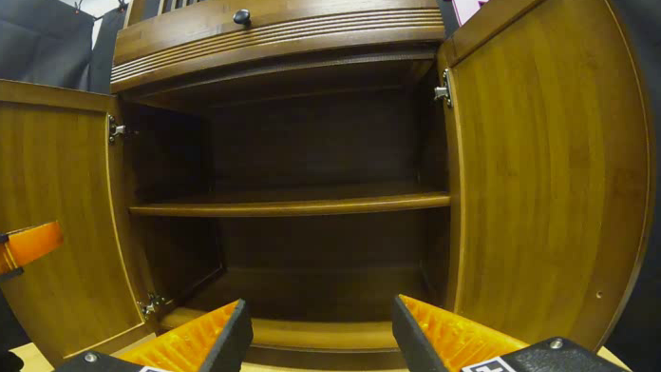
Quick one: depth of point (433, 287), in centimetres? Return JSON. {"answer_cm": 59.6}
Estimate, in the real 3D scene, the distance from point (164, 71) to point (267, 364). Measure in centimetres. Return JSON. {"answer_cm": 67.6}
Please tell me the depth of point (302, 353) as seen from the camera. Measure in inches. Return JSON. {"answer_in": 22.7}
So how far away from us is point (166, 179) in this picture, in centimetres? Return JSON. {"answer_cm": 61.4}
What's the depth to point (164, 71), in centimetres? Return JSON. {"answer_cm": 42.3}
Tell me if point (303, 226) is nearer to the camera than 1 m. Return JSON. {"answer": true}
